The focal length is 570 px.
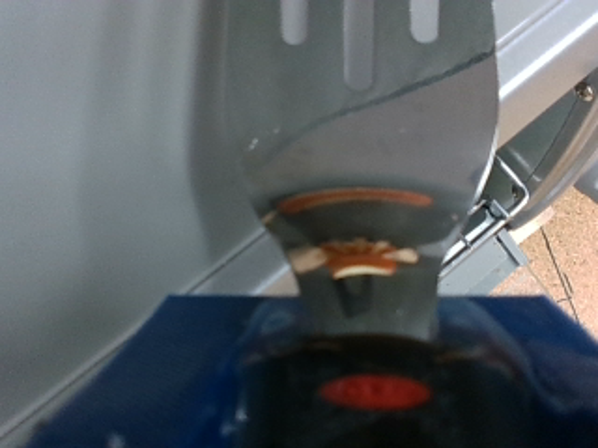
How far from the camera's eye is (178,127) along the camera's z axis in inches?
4.70

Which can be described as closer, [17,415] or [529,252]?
[17,415]

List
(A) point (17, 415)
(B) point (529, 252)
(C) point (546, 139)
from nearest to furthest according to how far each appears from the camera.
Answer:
(A) point (17, 415)
(C) point (546, 139)
(B) point (529, 252)

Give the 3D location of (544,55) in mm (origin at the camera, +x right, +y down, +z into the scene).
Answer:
(56, -40, 136)

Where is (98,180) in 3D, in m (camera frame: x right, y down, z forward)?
(-0.043, -0.009, 0.117)

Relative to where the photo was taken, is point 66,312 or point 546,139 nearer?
point 66,312

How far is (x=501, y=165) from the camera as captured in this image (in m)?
0.25

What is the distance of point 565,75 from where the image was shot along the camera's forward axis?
0.15 m

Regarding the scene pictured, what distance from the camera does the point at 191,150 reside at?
0.391 feet

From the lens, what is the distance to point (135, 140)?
118 millimetres

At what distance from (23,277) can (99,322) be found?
0.02 metres

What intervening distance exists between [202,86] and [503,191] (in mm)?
171

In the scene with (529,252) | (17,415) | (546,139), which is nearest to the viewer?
(17,415)

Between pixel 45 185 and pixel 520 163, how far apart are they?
0.20m

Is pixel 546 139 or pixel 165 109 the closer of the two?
pixel 165 109

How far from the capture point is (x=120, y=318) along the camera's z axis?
0.11 metres

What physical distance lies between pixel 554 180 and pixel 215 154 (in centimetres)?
17.7

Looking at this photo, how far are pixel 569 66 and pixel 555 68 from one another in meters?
0.01

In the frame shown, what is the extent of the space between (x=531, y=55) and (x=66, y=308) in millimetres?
117

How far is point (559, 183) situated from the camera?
250 millimetres

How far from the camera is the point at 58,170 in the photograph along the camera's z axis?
0.383 ft

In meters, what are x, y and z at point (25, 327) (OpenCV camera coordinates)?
(-0.055, 0.020, 0.112)

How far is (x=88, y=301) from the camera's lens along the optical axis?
113 millimetres
